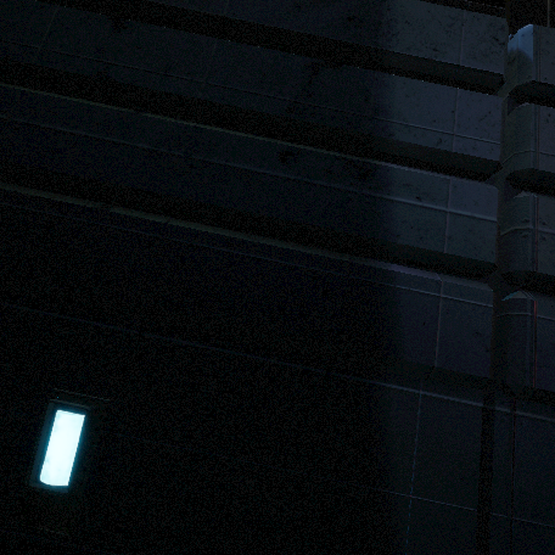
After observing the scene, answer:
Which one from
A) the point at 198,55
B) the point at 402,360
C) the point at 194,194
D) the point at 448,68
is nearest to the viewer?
the point at 402,360

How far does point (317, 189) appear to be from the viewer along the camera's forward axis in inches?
128

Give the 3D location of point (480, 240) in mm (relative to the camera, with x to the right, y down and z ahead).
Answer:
(1666, -306, 3267)

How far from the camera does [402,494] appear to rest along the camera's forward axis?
9.61ft

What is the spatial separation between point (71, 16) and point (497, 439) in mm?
5146

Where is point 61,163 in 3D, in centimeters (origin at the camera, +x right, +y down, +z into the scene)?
(-177, -93, 313)

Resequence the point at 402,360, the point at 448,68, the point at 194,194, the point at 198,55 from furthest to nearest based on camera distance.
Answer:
the point at 448,68 → the point at 198,55 → the point at 194,194 → the point at 402,360

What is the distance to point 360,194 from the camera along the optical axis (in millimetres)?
3284

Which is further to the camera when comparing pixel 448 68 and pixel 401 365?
pixel 448 68

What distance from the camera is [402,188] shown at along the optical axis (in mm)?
3331

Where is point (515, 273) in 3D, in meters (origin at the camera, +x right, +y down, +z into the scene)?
(1.97, -0.04, 3.30)

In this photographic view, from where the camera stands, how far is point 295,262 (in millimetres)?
3086

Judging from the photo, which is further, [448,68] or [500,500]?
[448,68]

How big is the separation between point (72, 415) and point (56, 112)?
8.13ft

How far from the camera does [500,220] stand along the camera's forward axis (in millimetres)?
3606

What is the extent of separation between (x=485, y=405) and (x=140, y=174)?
11.2ft

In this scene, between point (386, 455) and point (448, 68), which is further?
point (448, 68)

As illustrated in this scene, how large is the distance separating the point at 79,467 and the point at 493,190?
12.9 feet

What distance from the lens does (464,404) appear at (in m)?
3.13

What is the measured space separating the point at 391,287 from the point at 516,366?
112 centimetres

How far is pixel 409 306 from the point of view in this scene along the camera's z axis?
3073 mm

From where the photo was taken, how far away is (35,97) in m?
3.26

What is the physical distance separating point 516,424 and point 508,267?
1.26m
